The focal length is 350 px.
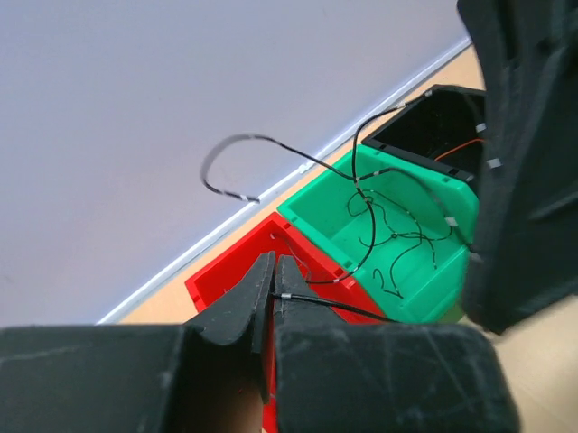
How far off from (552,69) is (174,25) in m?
0.43

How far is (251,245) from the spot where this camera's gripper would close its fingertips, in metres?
0.22

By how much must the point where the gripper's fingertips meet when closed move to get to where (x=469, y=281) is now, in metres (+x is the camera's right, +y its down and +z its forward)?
(0.063, 0.003, -0.037)

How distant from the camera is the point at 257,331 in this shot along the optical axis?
7.4cm

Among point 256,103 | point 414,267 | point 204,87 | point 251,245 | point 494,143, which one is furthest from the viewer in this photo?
point 256,103

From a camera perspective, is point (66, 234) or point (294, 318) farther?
point (66, 234)

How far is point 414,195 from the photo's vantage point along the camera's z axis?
346 mm

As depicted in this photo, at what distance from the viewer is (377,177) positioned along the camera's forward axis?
15.22 inches

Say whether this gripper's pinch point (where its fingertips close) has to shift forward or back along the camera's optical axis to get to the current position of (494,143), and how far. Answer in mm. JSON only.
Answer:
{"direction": "back", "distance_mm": 33}

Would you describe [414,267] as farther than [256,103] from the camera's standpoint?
No

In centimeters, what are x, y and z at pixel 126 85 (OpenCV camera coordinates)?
(-19.9, -16.4, 42.2)

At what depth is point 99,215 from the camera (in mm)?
472

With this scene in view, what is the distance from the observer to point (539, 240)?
0.10 m

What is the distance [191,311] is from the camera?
440 millimetres

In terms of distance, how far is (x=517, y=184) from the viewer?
103 mm

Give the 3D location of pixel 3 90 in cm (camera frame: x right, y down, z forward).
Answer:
(-30.5, -13.8, 37.0)

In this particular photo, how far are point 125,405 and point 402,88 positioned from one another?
66.3cm

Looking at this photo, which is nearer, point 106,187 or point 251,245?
point 251,245

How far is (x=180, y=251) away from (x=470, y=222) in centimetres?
41.2

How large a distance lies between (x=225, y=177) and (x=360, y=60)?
0.935ft

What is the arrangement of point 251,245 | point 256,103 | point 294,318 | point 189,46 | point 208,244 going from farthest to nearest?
point 208,244
point 256,103
point 189,46
point 251,245
point 294,318

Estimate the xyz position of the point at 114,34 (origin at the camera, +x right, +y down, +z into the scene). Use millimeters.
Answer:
(-200, -211, 394)

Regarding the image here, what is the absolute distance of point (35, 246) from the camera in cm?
45.0

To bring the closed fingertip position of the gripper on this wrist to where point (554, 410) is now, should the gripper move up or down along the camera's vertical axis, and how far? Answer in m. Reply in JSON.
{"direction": "down", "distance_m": 0.106}

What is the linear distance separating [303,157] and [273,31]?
0.634ft

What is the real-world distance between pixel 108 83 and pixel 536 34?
43.7 centimetres

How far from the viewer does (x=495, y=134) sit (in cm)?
11.8
